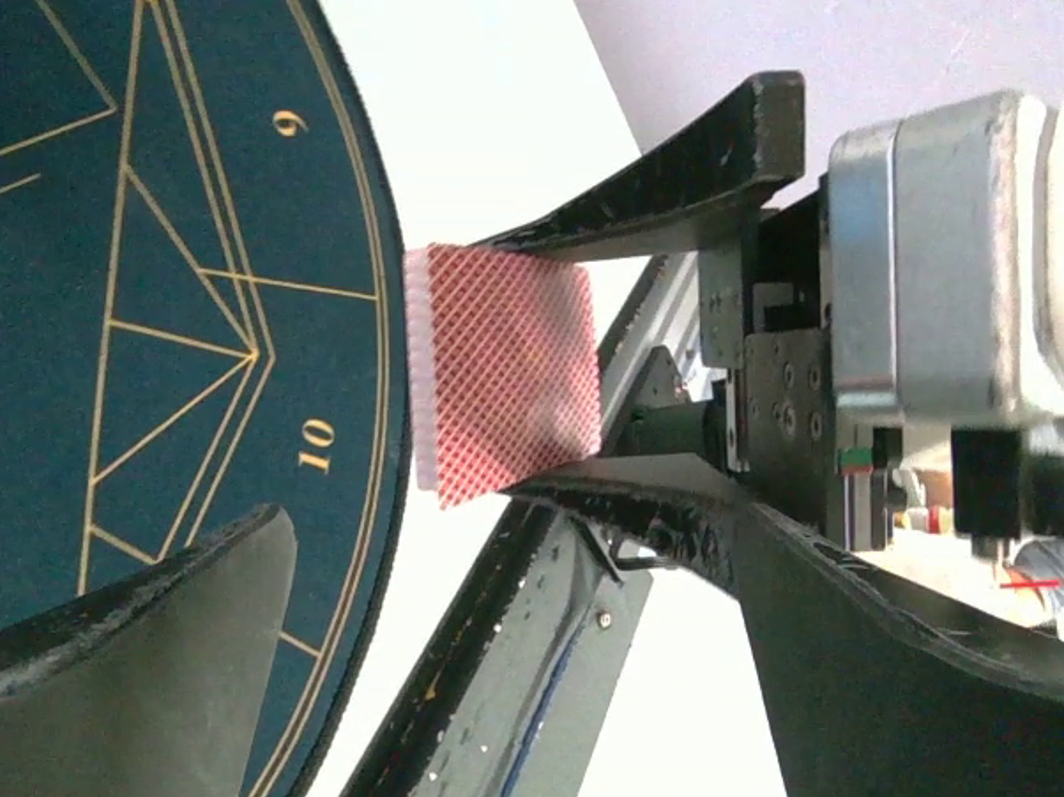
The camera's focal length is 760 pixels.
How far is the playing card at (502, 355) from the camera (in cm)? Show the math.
Real span ≈ 6.2 cm
Opposite edges: (497, 251), (509, 484)
Span in pixels = sqrt((509 - 497)^2 + (484 - 251)^2) = 233 px
Depth = focal length * real span / span in pixels = 760 * 6.2 / 233 = 20.2 cm
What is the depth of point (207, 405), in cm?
29.4
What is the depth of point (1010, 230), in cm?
9.1
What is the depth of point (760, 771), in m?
0.67
